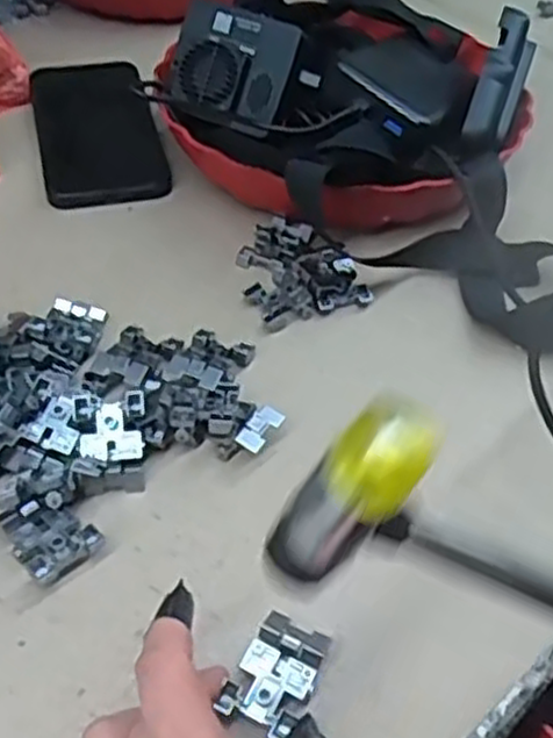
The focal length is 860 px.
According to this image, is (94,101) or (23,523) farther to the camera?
(94,101)

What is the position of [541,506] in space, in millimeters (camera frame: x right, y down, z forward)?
(125, 65, 402)

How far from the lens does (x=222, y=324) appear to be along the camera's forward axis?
1.581 ft

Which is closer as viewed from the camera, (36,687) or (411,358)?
(36,687)

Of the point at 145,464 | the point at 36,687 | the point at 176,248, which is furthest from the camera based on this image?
the point at 176,248

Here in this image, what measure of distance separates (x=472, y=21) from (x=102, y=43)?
1.096 feet

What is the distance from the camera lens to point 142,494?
0.40 metres

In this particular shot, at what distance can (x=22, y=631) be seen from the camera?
1.162 ft

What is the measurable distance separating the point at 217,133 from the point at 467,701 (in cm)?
34.3

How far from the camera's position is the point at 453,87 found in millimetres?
581

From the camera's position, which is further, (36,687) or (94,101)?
(94,101)

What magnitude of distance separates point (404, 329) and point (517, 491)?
0.393 feet

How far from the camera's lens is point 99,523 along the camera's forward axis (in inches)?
15.45

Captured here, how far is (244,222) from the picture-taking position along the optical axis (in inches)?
21.62

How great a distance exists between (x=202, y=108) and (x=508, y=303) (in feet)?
0.74

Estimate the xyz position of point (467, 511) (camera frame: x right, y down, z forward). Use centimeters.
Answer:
(8.7, 6.5, 38.7)

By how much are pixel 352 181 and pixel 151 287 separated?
13.0 cm

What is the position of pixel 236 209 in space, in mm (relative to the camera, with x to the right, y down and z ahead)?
(-26, -102, 559)

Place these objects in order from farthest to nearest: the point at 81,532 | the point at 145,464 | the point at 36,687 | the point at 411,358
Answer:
the point at 411,358 > the point at 145,464 > the point at 81,532 > the point at 36,687

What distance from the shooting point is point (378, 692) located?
0.34 meters

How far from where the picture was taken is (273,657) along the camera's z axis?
335 mm

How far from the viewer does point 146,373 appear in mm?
435

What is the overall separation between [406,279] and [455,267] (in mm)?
31
